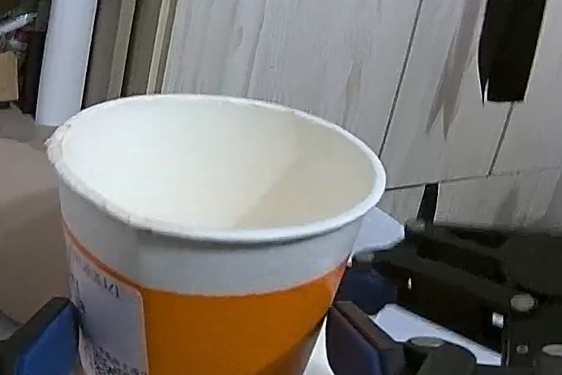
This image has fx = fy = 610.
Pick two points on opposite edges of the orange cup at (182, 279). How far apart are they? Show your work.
Actual size ≈ 6.2 cm
Edges: (72, 296), (351, 254)
Size in the image = √((351 - 72)² + (296 - 254)²) = 282 px
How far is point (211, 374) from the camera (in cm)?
12.5
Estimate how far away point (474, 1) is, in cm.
84.4
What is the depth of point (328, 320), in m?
0.135
